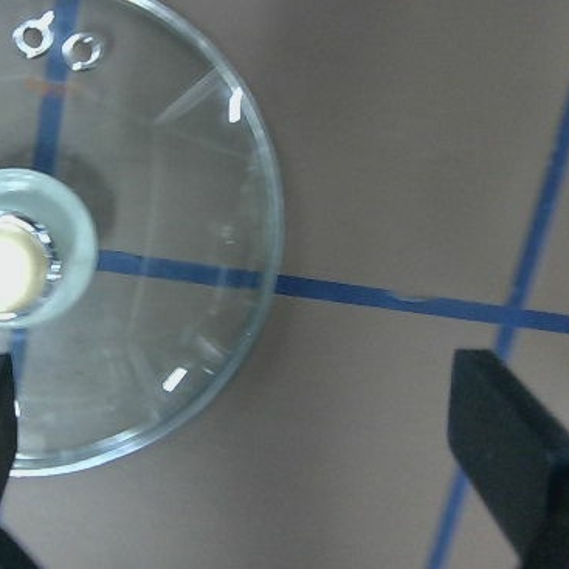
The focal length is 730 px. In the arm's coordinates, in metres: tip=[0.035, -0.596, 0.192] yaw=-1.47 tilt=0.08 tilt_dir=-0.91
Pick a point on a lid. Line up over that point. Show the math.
Lid: at (135, 335)
Where the gripper would land: (186, 217)
Offset right in the image ≈ -0.025 m
Offset up in the image ≈ -0.057 m
Image right, in the arm's axes = (cos(yaw), sin(yaw)) = (cos(-1.47), sin(-1.47)) = (0.101, -0.995)
Image up, in the arm's axes = (-sin(yaw), cos(yaw)) = (0.995, 0.101)
Move = offset right × image right + offset up × image up = -0.025 × (0.101, -0.995) + (-0.057) × (0.995, 0.101) = (-0.059, 0.019) m
Goal = tip + move = (0.035, -0.596) + (-0.059, 0.019) = (-0.024, -0.577) m
Length of the move = √((-0.059)² + 0.019²) = 0.062 m
Lined up already (within 0.02 m)? 0.062 ≥ 0.02, so no
